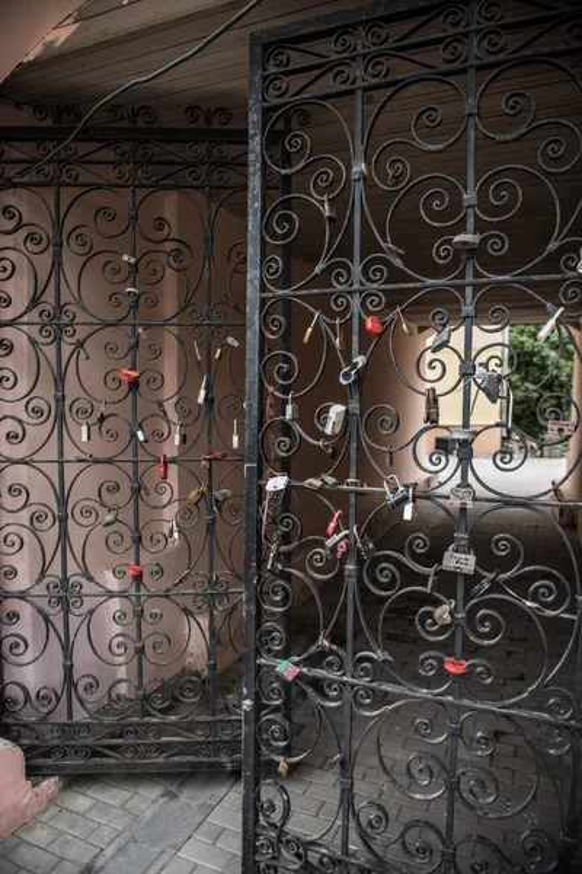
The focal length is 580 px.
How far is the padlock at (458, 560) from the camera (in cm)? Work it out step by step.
Edge pixels: (442, 557), (475, 563)
True size: about 10.9 cm
Apparent size = sqrt((475 - 442)^2 + (563 - 557)^2) = 34 px
Depth = focal length * true size / apparent size = 580 * 10.9 / 34 = 185.9 cm
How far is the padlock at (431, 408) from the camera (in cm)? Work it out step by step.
Edge pixels: (432, 386), (431, 424)
True size: about 13.0 cm
Apparent size = sqrt((432 - 431)^2 + (424 - 386)^2) = 38 px
Depth = focal length * true size / apparent size = 580 * 13.0 / 38 = 198.4 cm
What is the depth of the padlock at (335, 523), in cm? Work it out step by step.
Edge pixels: (340, 509), (329, 537)
True size: about 11.3 cm
Apparent size = sqrt((340 - 329)^2 + (537 - 509)^2) = 30 px
Depth = focal length * true size / apparent size = 580 * 11.3 / 30 = 218.5 cm
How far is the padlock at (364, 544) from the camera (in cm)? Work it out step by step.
Edge pixels: (354, 525), (371, 558)
True size: about 13.4 cm
Apparent size = sqrt((371 - 354)^2 + (558 - 525)^2) = 37 px
Depth = focal length * true size / apparent size = 580 * 13.4 / 37 = 210.1 cm
